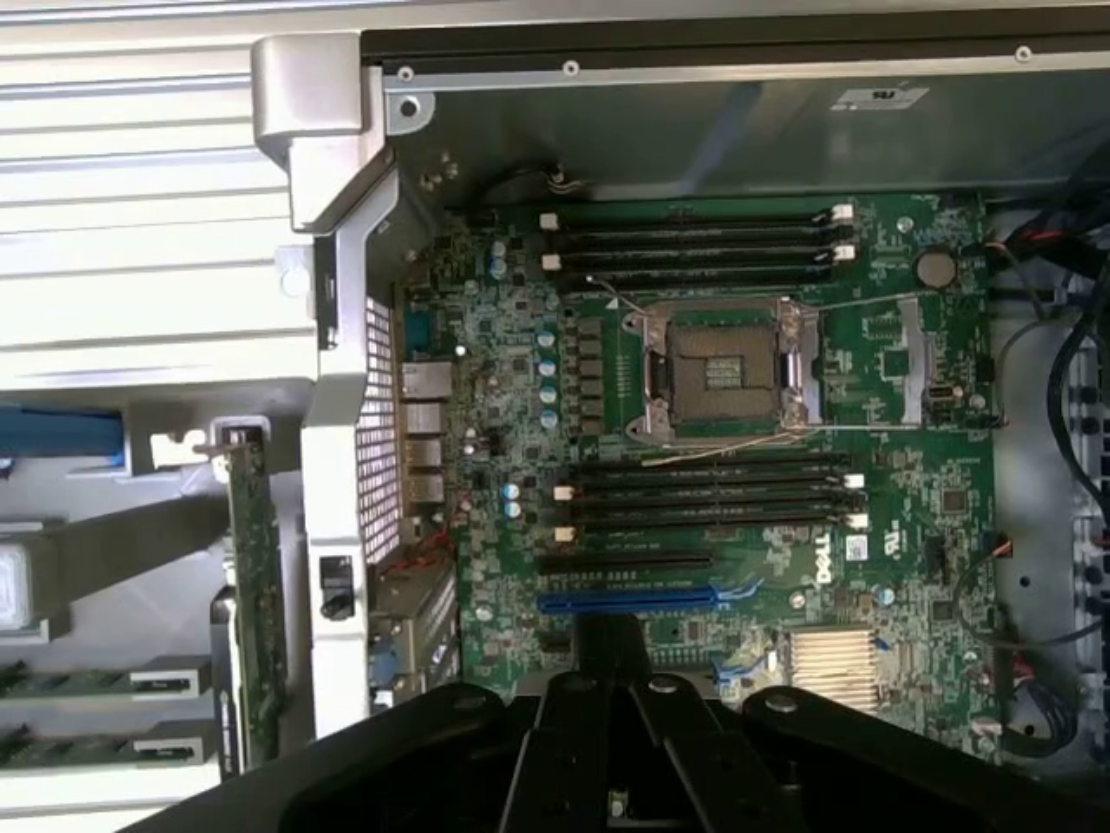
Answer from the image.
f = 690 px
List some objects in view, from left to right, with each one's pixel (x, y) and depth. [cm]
1. green circuit board: [259, 618], 31.8 cm
2. green circuit board: [550, 382], 35.7 cm
3. black cable: [554, 176], 32.3 cm
4. black memory slot: [623, 559], 35.3 cm
5. black memory slot: [651, 257], 35.2 cm
6. black memory slot: [658, 483], 35.4 cm
7. black memory slot: [680, 275], 35.4 cm
8. blue expansion slot: [701, 596], 35.1 cm
9. black memory slot: [803, 460], 35.5 cm
10. black memory slot: [814, 514], 35.4 cm
11. black memory slot: [847, 502], 35.2 cm
12. black cable: [1062, 722], 35.5 cm
13. black cable: [1093, 309], 33.7 cm

